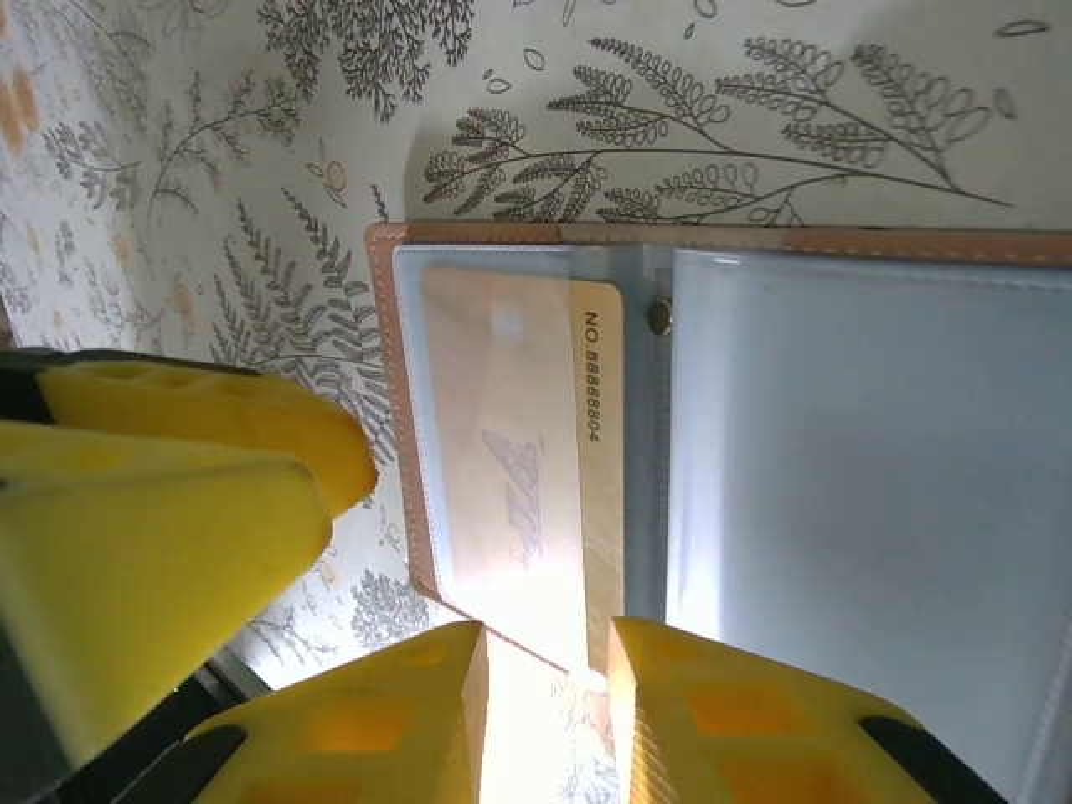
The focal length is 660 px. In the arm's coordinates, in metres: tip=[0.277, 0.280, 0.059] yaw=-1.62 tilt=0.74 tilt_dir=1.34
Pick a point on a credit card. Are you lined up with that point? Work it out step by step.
Credit card: pixel (511, 454)
Going straight down, the gripper lands at: (686, 543)
Error right in the picture: about -0.040 m
Error up in the picture: about 0.009 m
Picture right, in the arm's axes = (cos(yaw), sin(yaw)) = (cos(-1.62), sin(-1.62)) = (-0.049, -0.999)
Picture up, in the arm's axes = (-sin(yaw), cos(yaw)) = (0.999, -0.049)
Move = error right * picture right + error up * picture up = -0.040 * (-0.049, -0.999) + 0.009 * (0.999, -0.049) = (0.011, 0.040) m
Target = tip + move = (0.277, 0.280) + (0.011, 0.040) = (0.288, 0.320) m
Distance to move = sqrt(0.011^2 + 0.040^2) = 0.041 m
Lined up (within 0.02 m)? 0.041 >= 0.02, so no
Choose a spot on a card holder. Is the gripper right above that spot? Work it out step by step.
Card holder: pixel (871, 505)
Going straight down, the gripper lands at: (686, 543)
Error right in the picture: about 0.029 m
Error up in the picture: about 0.017 m
Picture right, in the arm's axes = (cos(yaw), sin(yaw)) = (cos(-1.62), sin(-1.62)) = (-0.049, -0.999)
Picture up, in the arm's axes = (-sin(yaw), cos(yaw)) = (0.999, -0.049)
Move = error right * picture right + error up * picture up = 0.029 * (-0.049, -0.999) + 0.017 * (0.999, -0.049) = (0.016, -0.030) m
Target = tip + move = (0.277, 0.280) + (0.016, -0.030) = (0.293, 0.250) m
Distance to move = sqrt(0.016^2 + (-0.030)^2) = 0.034 m
Lined up (within 0.02 m)? 0.034 >= 0.02, so no
